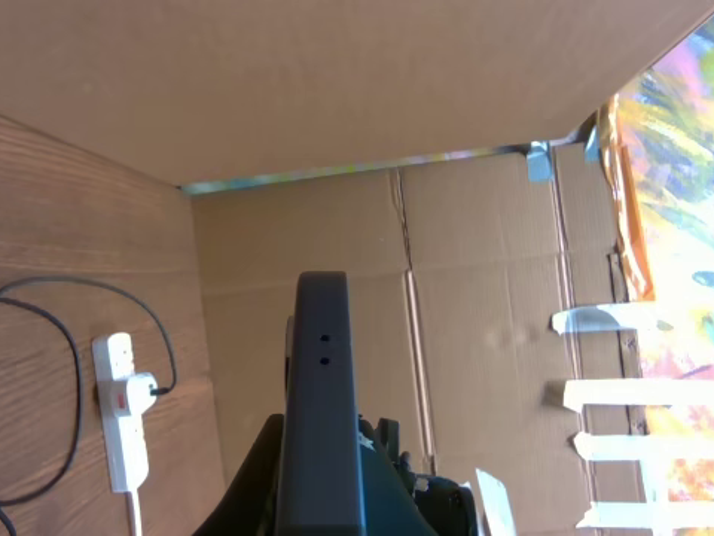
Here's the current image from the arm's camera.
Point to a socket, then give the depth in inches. <124, 410>, 23.3 inches
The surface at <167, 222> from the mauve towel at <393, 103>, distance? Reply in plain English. I don't see a mauve towel.
